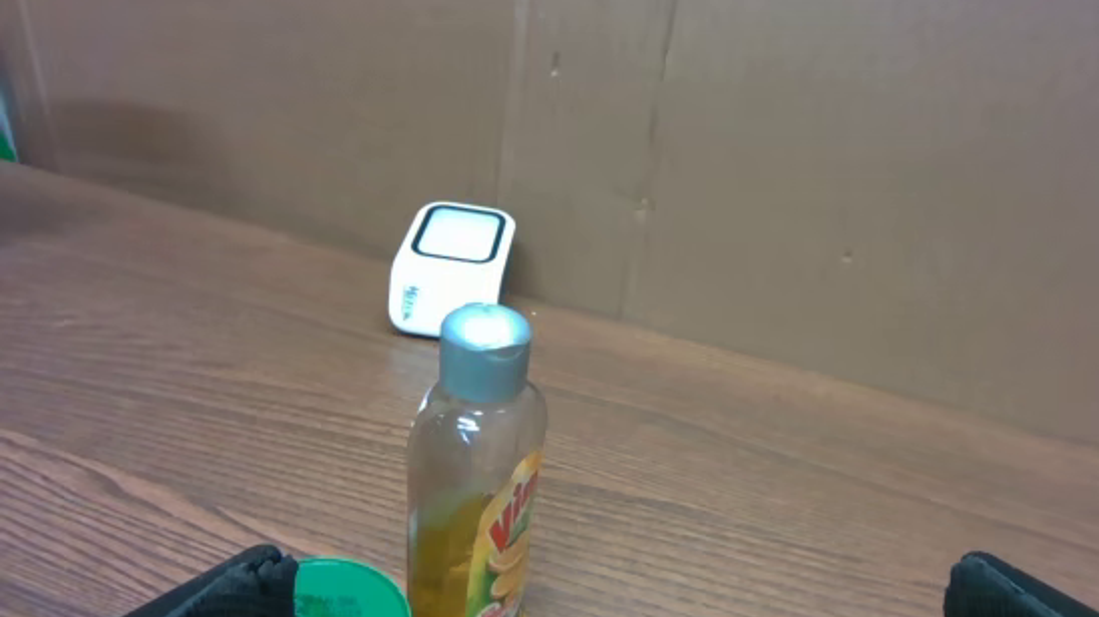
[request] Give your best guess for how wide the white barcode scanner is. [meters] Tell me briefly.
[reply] My estimate is 0.090 meters.
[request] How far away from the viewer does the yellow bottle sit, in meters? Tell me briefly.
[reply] The yellow bottle sits about 0.223 meters away.
